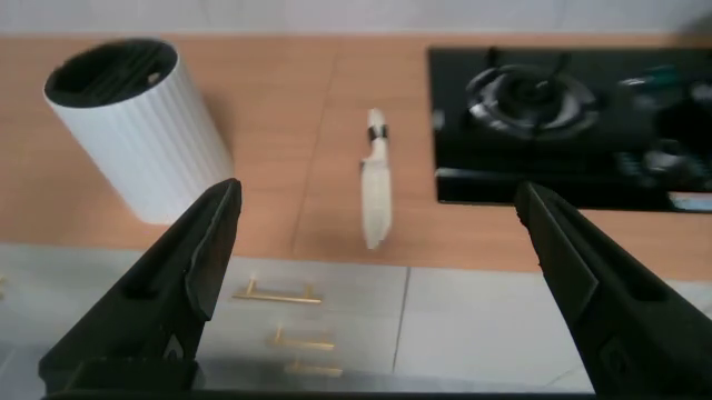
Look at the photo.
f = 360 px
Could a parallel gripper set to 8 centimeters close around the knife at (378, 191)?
yep

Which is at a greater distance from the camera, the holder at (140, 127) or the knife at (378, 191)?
the knife

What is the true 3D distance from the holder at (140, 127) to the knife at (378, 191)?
290 millimeters

